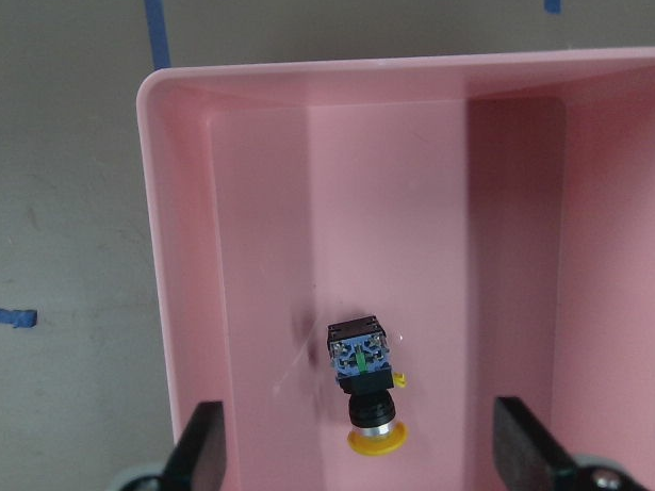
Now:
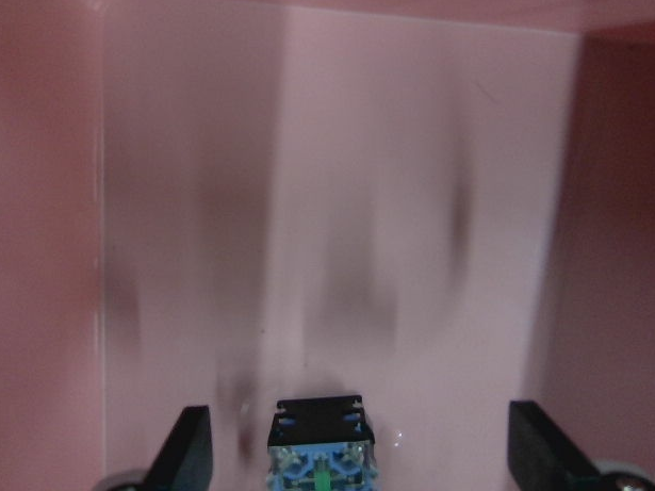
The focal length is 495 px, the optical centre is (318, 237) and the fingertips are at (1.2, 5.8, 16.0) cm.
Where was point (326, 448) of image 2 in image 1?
[360, 339]
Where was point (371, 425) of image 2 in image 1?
[382, 327]
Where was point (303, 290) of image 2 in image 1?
[334, 260]
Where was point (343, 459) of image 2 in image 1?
[370, 345]
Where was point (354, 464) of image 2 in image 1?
[376, 346]
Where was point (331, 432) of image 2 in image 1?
[361, 331]
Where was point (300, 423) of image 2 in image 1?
[344, 330]
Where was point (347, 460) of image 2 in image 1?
[372, 345]
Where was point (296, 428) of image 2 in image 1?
[342, 333]
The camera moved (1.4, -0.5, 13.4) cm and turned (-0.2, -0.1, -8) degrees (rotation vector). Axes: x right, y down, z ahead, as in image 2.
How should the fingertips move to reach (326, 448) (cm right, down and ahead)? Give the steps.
Same point in image 1: (360, 339)
Lens distortion: small
Corrected for the turn = (360, 339) rotated by (0.2, 0.1, 8) degrees = (346, 342)
Parallax in y = 342 − 448 = -106 px
Pixels from centre = 342 − 237 = 105 px
Depth = (focal length × move down − pixels from centre × move ahead) / parallax = (495 × (-0.5) − 105 × 13.4) / (-106) = (-247.5 − 1407) / (-106) = -1654.5 / (-106) = 15.6 cm
Right of the camera = (x − centre x) × depth / focal length = (326 − 318) × 15.6 / 495 = 0.3 cm
Down from the camera = (y − centre y) × depth / focal length = (448 − 237) × 15.6 / 495 = 6.6 cm
From the fingertips = (right, down, depth) − fingertips = (0.3, 6.6, 15.6) − (1.2, 5.8, 16.0) = (-0.9, 0.8, -0.4) cm
Would closing now pinch that exact spot? yes
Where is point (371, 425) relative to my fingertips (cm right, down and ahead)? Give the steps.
Same point in image 1: (382, 327)
Lens distortion: small
Corrected for the turn = (382, 327) rotated by (0.2, 0.1, 8) degrees = (370, 333)
Parallax in y = 333 − 425 = -92 px
Pixels from centre = 333 − 237 = 96 px
Depth = (focal length × move down − pixels from centre × move ahead) / parallax = (495 × (-0.5) − 96 × 13.4) / (-92) = (-247.5 − 1286.4) / (-92) = -1533.9 / (-92) = 16.7 cm
Right of the camera = (x − centre x) × depth / focal length = (371 − 318) × 16.7 / 495 = 1.8 cm
Down from the camera = (y − centre y) × depth / focal length = (425 − 237) × 16.7 / 495 = 6.3 cm
From the fingertips = (right, down, depth) − fingertips = (1.8, 6.3, 16.7) − (1.2, 5.8, 16.0) = (0.6, 0.5, 0.7) cm
Would closing now pinch that exact spot? maybe
